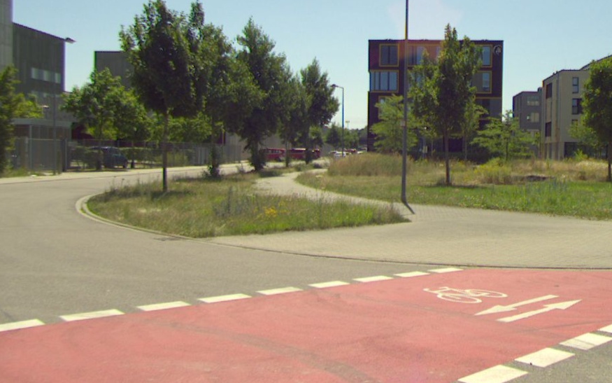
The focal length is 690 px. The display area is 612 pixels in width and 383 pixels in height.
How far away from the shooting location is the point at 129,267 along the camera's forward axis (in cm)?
949

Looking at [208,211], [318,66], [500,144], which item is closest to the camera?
[208,211]

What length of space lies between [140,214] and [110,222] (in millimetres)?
725

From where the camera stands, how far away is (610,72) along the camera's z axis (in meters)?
37.2

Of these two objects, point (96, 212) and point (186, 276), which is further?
point (96, 212)

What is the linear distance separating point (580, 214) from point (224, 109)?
66.5 feet

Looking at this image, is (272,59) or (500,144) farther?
(500,144)

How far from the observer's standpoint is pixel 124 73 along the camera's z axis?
23.1m

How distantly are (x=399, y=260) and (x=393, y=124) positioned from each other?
62500 mm

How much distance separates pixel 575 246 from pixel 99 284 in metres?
7.41

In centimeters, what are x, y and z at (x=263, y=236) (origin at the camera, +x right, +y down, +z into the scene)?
(-76, 80, 1314)

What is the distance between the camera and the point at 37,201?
68.1 ft

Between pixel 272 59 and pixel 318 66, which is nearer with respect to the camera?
pixel 272 59

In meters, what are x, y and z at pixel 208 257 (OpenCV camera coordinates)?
(-1.42, 0.93, 10.52)

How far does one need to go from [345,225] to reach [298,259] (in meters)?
4.54

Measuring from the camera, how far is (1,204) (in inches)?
776

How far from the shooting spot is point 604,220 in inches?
581

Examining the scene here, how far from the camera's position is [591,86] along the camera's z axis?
37.6 meters

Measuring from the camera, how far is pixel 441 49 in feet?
103

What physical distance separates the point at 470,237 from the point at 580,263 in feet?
9.50

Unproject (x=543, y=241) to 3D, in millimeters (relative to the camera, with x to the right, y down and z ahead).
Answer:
(4109, 840, 11690)

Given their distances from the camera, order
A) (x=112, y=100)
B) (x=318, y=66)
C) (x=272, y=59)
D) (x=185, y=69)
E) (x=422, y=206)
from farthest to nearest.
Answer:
(x=318, y=66) → (x=112, y=100) → (x=272, y=59) → (x=185, y=69) → (x=422, y=206)

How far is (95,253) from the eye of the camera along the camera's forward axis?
10.7 m
